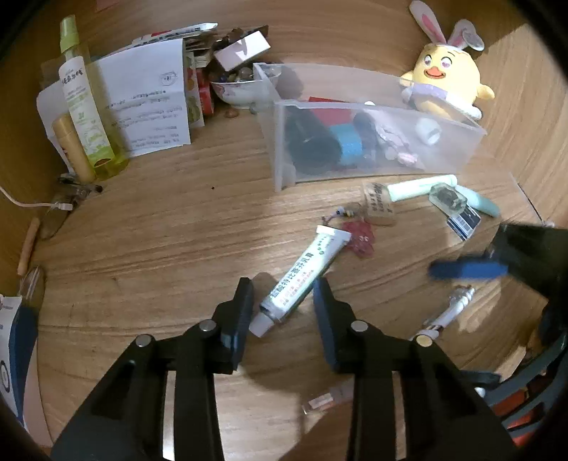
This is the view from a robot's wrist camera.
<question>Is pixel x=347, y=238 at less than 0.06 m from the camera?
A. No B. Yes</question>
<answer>A.</answer>
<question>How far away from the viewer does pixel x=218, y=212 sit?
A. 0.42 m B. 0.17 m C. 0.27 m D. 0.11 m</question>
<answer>B.</answer>
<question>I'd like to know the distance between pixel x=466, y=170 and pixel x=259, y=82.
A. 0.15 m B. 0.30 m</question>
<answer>B.</answer>
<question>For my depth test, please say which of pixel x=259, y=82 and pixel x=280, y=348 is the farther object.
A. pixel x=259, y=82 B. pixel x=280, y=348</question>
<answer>A.</answer>
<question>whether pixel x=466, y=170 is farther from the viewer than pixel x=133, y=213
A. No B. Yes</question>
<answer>B.</answer>
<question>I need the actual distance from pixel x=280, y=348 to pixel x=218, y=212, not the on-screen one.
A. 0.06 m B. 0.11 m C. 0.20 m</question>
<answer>B.</answer>
